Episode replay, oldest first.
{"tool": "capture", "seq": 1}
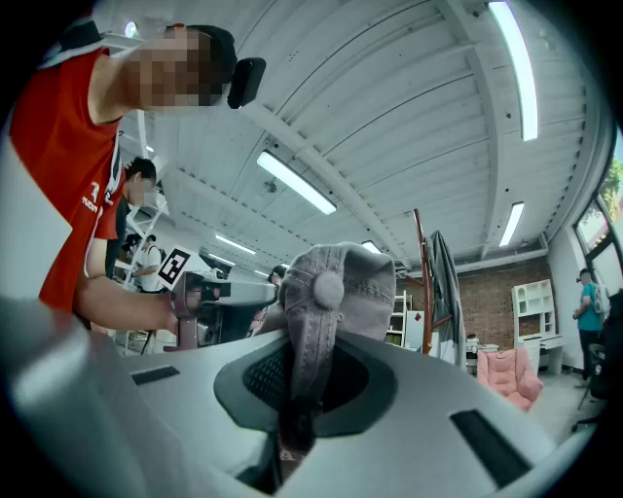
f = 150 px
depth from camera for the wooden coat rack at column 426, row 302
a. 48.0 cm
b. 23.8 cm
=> a
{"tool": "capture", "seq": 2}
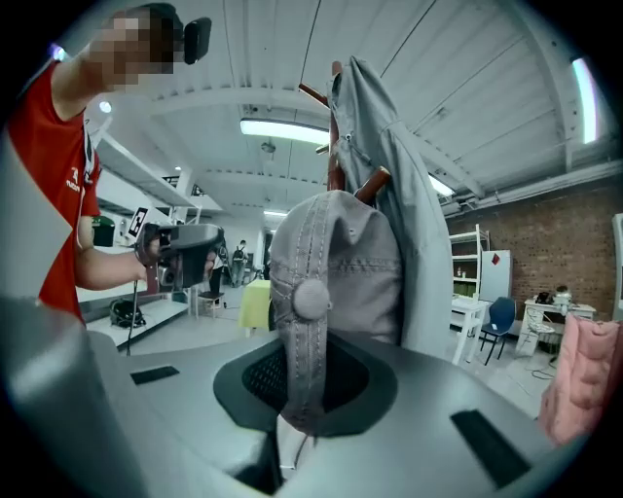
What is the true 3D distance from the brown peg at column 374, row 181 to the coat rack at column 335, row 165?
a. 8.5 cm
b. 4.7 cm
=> a
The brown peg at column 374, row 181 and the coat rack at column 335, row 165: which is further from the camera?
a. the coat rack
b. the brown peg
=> a
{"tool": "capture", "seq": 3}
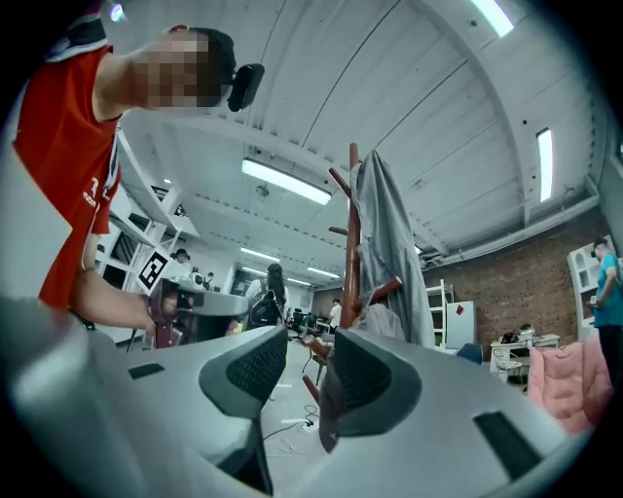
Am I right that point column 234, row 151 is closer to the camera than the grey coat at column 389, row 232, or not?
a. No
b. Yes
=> a
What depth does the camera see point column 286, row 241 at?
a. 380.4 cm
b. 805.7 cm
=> a
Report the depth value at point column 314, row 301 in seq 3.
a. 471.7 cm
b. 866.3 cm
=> a
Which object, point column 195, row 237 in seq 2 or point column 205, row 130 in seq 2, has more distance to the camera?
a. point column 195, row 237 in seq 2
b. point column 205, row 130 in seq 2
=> b
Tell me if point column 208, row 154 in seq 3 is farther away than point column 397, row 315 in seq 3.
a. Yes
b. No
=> a
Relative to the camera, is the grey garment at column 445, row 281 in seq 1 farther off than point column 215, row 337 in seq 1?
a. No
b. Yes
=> b
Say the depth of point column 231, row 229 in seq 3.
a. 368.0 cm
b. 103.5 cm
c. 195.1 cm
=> a
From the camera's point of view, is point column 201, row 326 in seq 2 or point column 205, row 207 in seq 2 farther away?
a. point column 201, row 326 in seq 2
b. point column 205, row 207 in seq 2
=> b
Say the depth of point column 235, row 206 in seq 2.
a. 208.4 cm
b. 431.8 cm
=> b
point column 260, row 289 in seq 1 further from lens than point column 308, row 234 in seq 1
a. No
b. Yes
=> a
